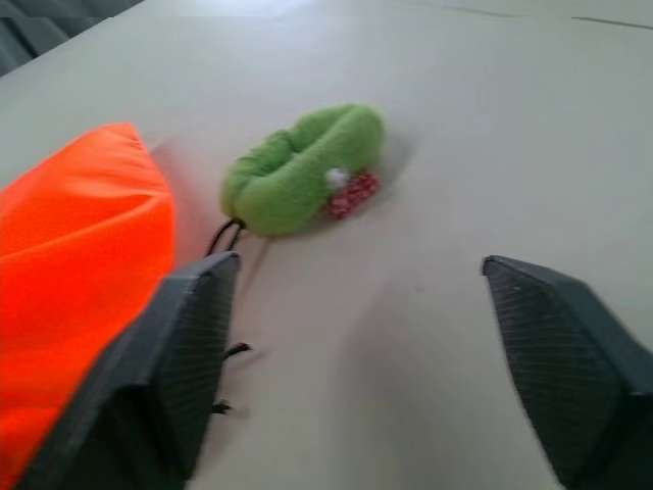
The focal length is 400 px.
how far away is the point at (404, 387) from the camera in this shot About 10.9 cm
how far away is the point at (424, 436) from the camera in this shot About 9.7 cm
how far away is the point at (428, 457) from the camera in this shot About 9.3 cm
how far away is the point at (343, 392) from the camera in this shot About 11.6 cm
